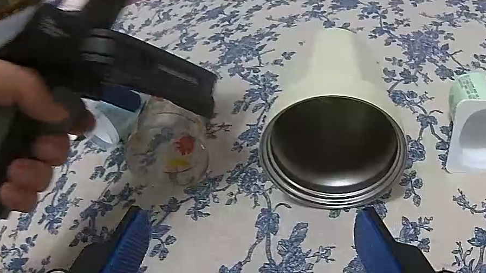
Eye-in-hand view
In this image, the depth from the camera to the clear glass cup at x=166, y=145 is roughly 25.9 cm.
